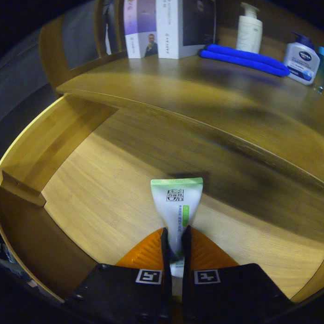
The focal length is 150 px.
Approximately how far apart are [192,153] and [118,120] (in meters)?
0.15

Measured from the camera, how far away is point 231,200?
150 mm

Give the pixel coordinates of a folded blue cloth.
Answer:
[245, 61]

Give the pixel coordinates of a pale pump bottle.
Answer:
(249,31)

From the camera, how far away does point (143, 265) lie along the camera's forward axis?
7.1 cm

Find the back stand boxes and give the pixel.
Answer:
[171, 24]

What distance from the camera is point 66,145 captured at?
0.684 feet

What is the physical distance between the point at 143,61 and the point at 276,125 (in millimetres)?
206

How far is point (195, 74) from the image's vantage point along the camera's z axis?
4.86 inches

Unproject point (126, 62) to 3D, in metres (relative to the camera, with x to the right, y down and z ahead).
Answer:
(-0.064, -0.186, 0.192)

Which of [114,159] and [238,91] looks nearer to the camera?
[238,91]

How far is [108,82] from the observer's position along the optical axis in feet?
0.45

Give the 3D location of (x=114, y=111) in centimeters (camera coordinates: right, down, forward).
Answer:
(-9.5, -11.3, 27.2)

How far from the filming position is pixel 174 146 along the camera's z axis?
0.21 meters

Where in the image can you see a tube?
(177,203)

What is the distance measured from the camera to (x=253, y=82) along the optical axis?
112mm

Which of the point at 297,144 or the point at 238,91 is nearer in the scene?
the point at 297,144

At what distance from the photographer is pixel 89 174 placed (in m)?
0.20

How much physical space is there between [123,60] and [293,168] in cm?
28.8

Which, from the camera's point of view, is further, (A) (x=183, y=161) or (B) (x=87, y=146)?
(B) (x=87, y=146)

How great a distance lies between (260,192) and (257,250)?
0.08 m
